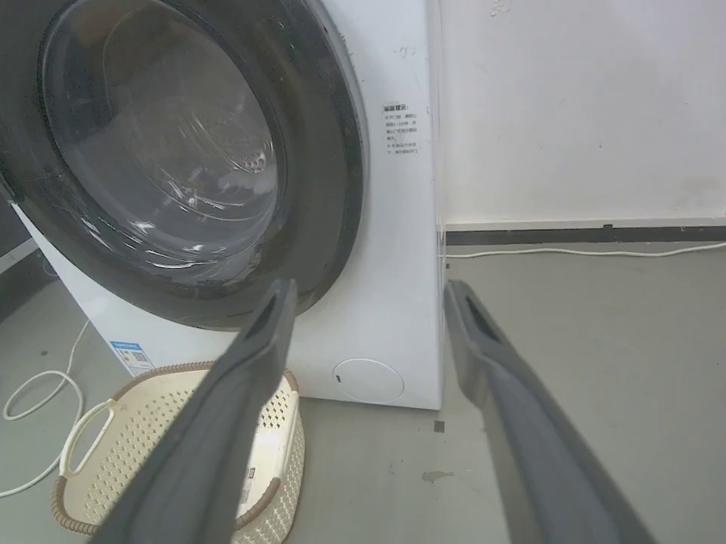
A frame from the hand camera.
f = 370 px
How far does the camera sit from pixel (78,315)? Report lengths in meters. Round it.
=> ~1.03 m
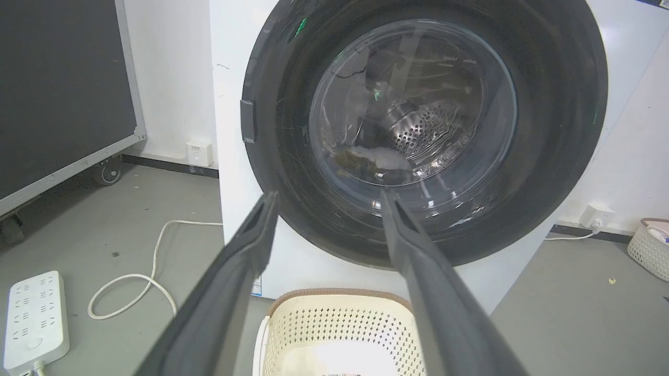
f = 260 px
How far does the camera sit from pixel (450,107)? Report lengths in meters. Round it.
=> ~0.41 m
